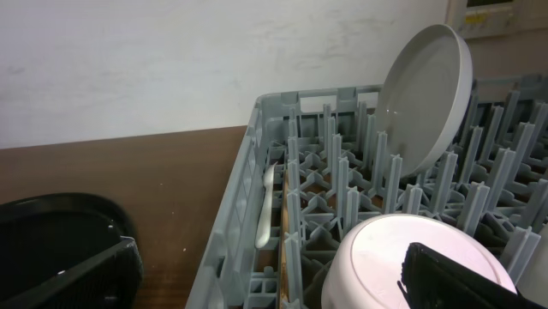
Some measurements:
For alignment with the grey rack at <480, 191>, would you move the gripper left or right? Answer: right
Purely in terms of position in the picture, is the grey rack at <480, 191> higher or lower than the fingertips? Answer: higher
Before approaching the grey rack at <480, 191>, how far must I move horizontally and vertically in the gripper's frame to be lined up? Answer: 17.5 cm to the right and 5.4 cm down
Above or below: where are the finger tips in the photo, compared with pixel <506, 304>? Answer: above
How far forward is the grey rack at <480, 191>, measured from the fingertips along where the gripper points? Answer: 12.7 cm
